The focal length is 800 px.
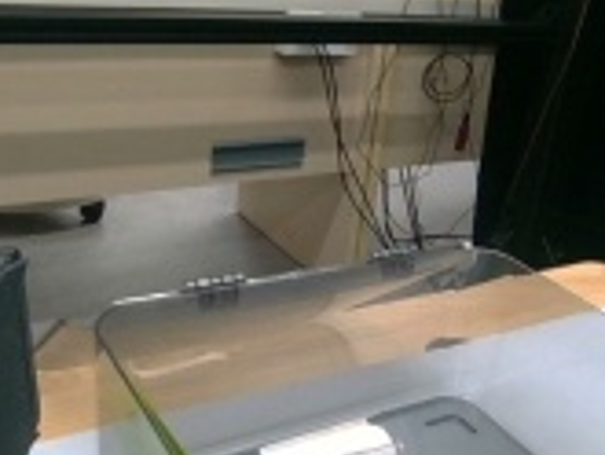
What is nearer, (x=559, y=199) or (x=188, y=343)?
(x=188, y=343)

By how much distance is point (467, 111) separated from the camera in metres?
1.842

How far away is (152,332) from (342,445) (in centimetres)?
12.9

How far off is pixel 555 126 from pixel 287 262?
0.824 m

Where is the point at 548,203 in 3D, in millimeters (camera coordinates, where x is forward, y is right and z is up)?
(1579, 492, 48)

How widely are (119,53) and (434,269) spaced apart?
3.570ft

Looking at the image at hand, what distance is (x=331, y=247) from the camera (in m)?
1.937

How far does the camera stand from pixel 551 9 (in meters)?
1.443

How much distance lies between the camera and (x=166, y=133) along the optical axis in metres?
1.510

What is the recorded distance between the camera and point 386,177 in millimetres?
1872

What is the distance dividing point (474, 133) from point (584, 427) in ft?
5.053

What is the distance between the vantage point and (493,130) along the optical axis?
157.1 cm

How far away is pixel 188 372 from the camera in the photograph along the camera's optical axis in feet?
1.262

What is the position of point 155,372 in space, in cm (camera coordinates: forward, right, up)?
(37.5, -6.8, -6.8)

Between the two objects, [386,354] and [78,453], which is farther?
[386,354]

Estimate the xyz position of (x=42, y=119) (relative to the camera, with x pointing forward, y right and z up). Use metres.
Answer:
(1.387, -0.449, 0.187)

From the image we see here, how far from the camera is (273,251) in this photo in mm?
2124

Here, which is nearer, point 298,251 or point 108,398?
point 108,398

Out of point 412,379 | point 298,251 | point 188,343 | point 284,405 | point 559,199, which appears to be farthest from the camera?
point 298,251

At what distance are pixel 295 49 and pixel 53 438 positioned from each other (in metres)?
1.218

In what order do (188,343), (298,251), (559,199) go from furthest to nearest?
(298,251), (559,199), (188,343)

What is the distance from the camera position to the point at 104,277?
1.897 m

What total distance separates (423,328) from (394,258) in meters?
0.057
